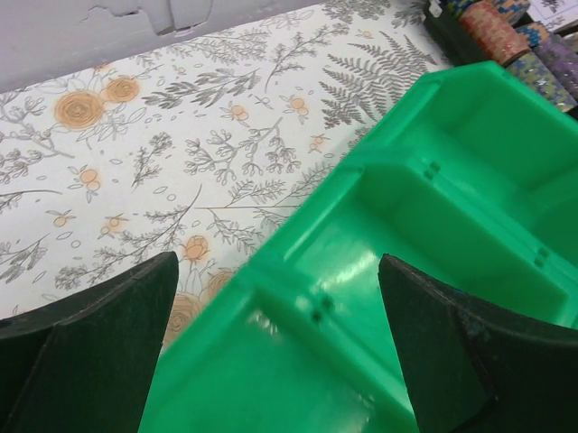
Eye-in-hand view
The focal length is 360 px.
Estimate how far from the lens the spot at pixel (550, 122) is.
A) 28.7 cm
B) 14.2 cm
A
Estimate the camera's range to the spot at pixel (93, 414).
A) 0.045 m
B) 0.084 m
B
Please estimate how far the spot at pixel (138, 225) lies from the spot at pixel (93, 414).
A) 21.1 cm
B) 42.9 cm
A
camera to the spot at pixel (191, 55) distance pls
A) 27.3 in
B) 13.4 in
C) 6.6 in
B
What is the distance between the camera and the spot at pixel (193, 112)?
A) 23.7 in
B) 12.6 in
B
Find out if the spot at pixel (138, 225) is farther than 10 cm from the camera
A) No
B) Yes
B
